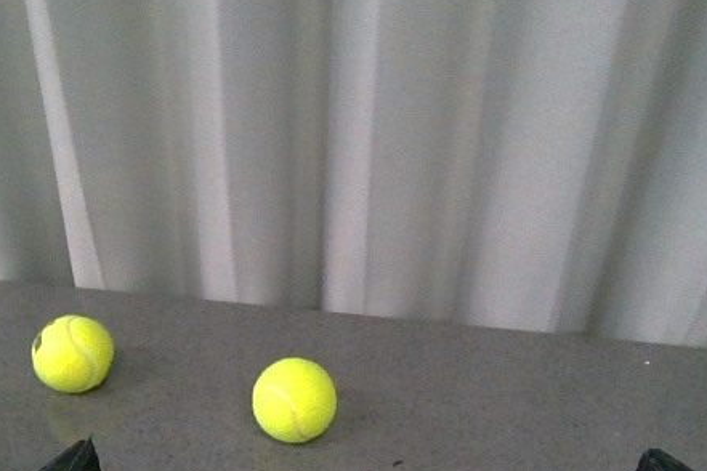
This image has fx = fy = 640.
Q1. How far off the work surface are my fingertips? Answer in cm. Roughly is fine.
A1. 29 centimetres

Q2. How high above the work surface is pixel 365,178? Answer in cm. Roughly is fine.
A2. 15 centimetres

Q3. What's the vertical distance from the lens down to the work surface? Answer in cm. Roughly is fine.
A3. 36 centimetres

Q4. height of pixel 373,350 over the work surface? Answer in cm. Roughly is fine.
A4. 0 centimetres

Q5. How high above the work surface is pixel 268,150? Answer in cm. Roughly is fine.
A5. 17 centimetres

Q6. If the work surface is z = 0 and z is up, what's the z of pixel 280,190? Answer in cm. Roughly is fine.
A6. 13 centimetres

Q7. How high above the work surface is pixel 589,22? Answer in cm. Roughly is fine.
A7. 30 centimetres

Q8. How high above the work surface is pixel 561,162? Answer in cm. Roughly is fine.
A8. 18 centimetres

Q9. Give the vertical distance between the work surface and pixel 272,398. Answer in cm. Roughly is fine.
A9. 5 centimetres

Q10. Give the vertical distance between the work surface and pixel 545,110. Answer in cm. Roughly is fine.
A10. 23 centimetres

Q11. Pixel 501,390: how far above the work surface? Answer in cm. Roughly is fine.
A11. 0 centimetres

